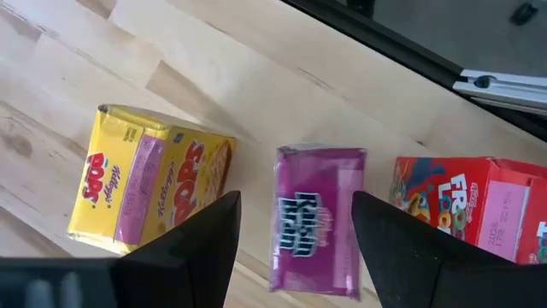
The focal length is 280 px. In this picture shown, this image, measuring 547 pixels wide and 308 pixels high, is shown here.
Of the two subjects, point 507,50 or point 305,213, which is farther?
point 507,50

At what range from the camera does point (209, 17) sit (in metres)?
0.267

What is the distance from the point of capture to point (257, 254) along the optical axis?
25.7 cm

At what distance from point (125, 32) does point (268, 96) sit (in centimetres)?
16.2

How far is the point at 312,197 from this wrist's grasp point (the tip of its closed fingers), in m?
0.025

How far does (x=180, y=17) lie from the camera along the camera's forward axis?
27.1 cm

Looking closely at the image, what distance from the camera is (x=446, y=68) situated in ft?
0.794

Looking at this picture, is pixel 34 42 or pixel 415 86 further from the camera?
pixel 34 42

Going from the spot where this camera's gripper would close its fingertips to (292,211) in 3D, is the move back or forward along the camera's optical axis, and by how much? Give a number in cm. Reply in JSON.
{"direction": "forward", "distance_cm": 2.4}

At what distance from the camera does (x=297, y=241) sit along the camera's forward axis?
13.2 centimetres

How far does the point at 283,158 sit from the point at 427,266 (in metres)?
0.084

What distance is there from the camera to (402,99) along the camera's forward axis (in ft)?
0.805

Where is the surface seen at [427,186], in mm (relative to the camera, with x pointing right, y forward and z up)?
(97, 175, -19)

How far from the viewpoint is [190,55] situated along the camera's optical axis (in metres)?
0.269

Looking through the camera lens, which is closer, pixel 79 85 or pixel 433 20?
pixel 433 20

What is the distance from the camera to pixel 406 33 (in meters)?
0.246

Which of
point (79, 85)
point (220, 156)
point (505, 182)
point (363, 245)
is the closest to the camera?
point (363, 245)

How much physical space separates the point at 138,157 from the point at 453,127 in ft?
0.813

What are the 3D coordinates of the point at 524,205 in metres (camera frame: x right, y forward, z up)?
(0.106, 0.116, -0.021)

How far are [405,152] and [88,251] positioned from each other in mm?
321

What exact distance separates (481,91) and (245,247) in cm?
24.5

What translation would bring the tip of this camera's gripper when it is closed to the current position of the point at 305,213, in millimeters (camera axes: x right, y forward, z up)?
(4, 23, -8)

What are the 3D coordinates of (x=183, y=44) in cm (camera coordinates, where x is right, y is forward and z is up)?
(-9.0, 27.0, 11.0)

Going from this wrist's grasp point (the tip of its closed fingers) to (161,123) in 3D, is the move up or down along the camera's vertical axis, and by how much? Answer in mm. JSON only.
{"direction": "up", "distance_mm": 36}

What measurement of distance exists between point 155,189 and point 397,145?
20.0cm

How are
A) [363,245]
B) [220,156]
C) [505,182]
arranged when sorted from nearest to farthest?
[363,245] < [505,182] < [220,156]

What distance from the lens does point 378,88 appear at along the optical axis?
0.814ft
